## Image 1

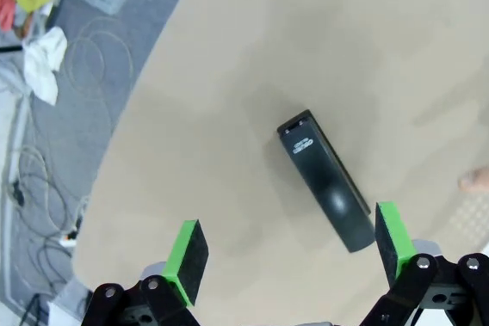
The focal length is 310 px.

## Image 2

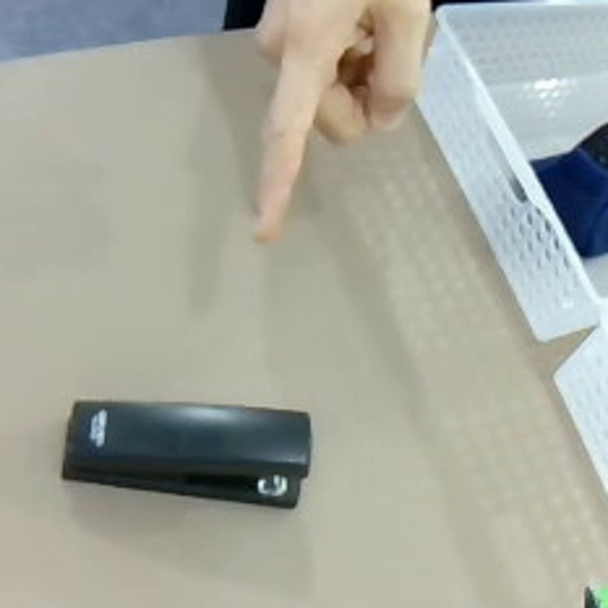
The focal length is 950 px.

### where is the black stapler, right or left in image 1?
Right

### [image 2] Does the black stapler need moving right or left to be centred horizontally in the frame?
Right

